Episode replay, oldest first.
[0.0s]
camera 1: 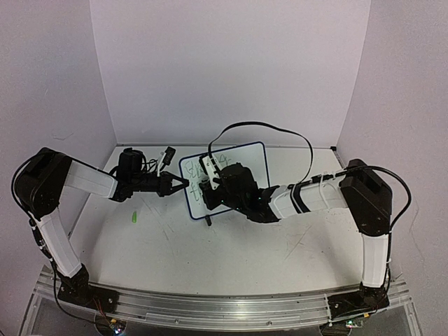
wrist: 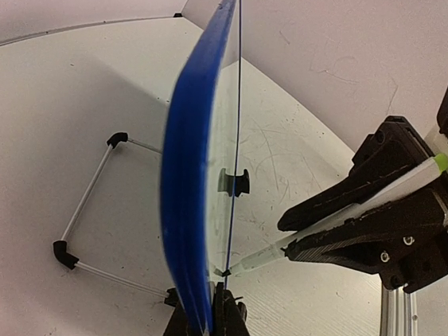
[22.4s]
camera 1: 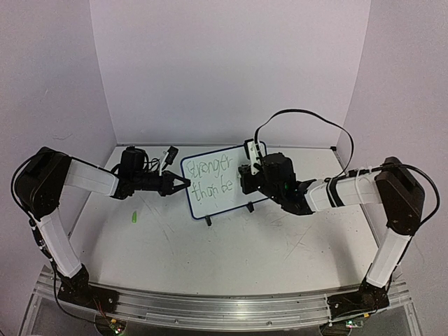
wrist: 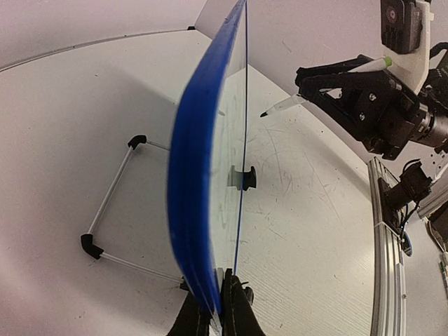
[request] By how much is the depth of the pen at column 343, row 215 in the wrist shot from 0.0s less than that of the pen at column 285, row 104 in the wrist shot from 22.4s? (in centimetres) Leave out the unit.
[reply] 8.2
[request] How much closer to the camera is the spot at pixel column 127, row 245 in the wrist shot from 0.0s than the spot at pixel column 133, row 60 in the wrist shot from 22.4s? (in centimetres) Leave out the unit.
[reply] 17.9
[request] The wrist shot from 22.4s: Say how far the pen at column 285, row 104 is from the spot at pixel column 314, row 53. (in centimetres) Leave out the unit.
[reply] 53.9
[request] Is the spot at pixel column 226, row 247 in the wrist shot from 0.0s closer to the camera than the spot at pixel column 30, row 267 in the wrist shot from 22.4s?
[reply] No.
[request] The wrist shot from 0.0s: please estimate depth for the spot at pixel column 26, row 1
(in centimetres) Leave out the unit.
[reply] 29.4
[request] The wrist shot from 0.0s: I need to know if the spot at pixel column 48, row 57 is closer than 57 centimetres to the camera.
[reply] Yes.
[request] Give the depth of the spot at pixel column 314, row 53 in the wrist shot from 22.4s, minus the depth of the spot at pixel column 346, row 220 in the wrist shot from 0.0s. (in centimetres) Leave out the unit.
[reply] 49.7
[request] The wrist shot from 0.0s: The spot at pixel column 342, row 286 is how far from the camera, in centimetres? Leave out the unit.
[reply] 33.3
